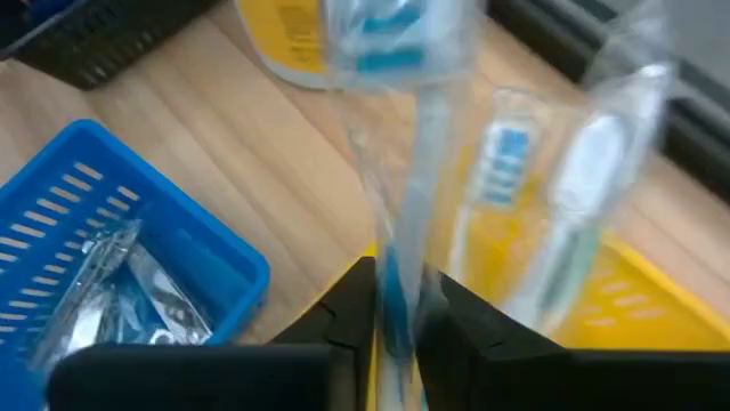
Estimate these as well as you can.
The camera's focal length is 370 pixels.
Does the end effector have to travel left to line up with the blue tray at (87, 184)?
yes
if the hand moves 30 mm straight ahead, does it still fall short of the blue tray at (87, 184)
yes
